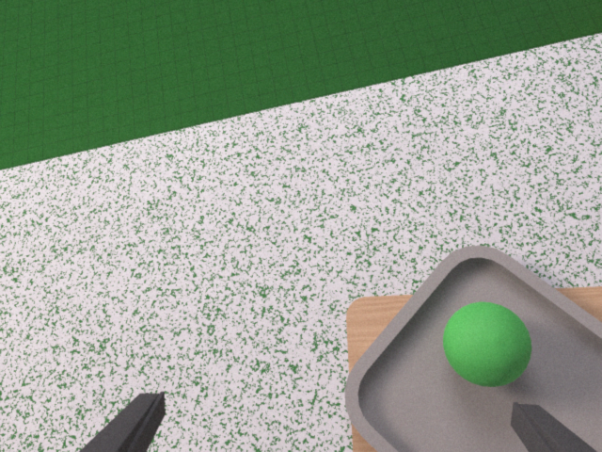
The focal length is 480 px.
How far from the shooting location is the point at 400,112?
0.303 meters

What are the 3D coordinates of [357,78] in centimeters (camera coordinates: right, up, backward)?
(13.4, 34.6, -111.7)

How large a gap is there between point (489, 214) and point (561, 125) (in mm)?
73

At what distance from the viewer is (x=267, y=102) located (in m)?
1.129

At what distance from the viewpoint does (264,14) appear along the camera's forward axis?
121.5cm

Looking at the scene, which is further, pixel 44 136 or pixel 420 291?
pixel 44 136

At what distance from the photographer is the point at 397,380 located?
24.8 centimetres

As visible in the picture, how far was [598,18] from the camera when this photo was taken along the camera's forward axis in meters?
1.086

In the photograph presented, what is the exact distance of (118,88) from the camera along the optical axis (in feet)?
3.933

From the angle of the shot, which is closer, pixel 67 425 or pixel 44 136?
pixel 67 425

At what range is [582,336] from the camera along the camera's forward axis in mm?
243

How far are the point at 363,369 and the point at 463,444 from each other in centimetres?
6.0

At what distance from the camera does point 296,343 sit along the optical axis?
26.5cm

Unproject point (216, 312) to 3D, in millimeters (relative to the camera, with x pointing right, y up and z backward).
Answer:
(-49, -50, -277)

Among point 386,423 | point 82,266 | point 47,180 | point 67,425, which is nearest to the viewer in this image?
point 386,423

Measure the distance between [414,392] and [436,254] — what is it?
7.6 centimetres
